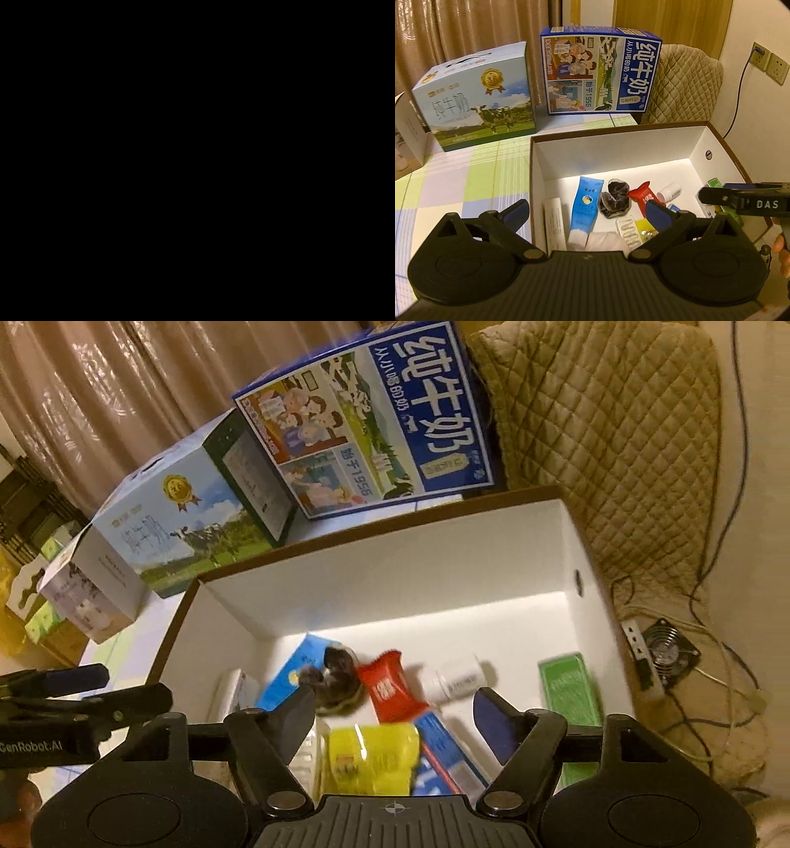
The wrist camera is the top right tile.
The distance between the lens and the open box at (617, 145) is 0.315 metres.
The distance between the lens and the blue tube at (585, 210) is 0.303 metres.
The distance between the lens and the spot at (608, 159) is 0.337 metres.
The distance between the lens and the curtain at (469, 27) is 0.775 metres.
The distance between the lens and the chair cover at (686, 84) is 0.537 metres.
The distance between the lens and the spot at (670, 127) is 0.306 metres.
